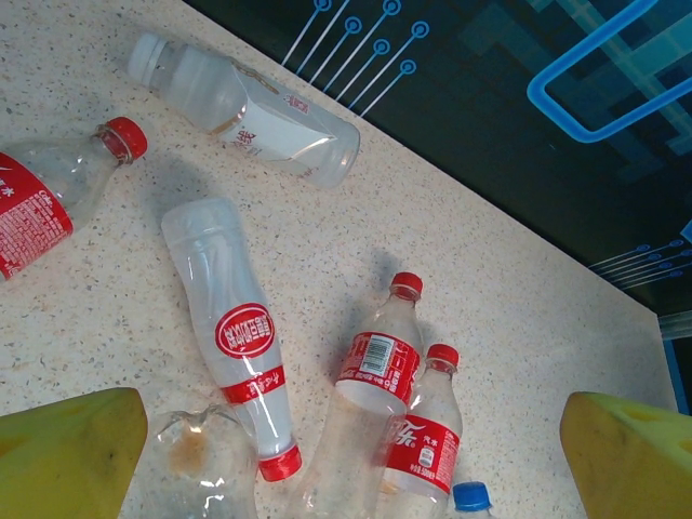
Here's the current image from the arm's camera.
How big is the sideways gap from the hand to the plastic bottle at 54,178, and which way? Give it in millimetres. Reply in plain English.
Lining my fingers up with the plastic bottle at 54,178 takes a sideways move of 175 millimetres left.
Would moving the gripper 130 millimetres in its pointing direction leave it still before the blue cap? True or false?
true
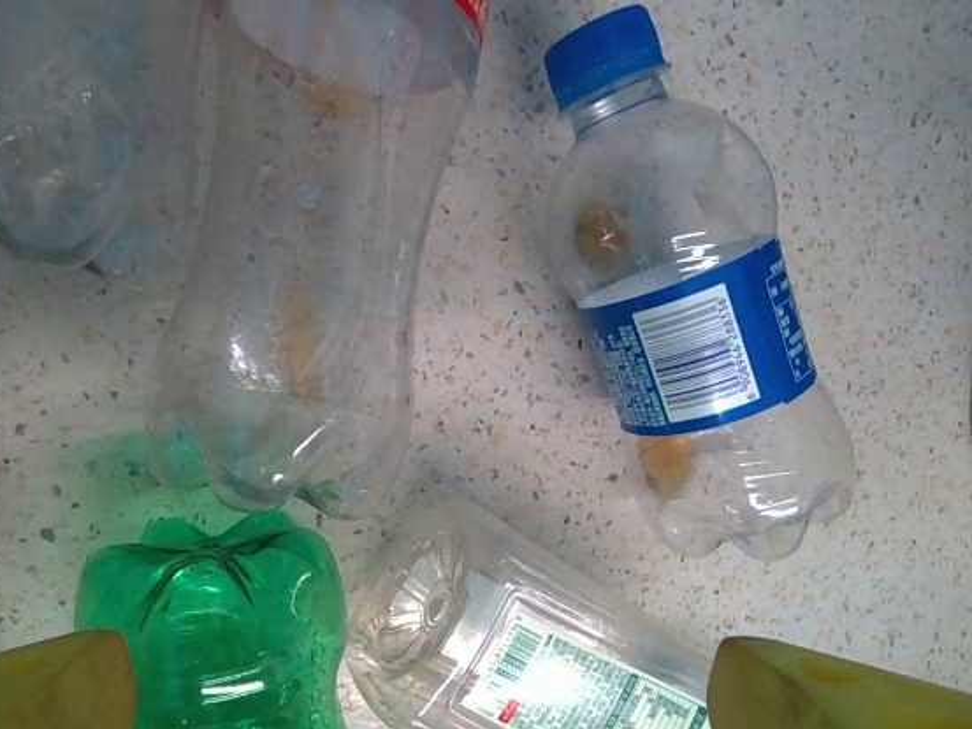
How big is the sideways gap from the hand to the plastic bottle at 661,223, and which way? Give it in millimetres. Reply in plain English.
Lining my fingers up with the plastic bottle at 661,223 takes a sideways move of 63 millimetres right.
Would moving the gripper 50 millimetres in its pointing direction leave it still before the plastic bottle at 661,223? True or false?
true
